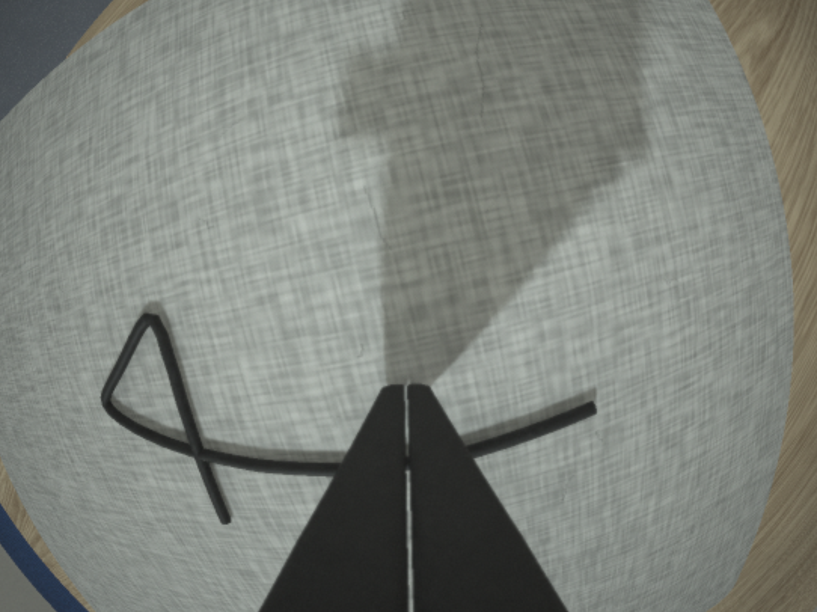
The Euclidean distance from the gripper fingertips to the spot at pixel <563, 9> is 14 cm.
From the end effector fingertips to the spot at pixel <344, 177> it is 7 cm.
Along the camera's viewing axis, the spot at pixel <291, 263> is 11 cm out.
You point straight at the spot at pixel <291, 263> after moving 3 cm left and 3 cm up.
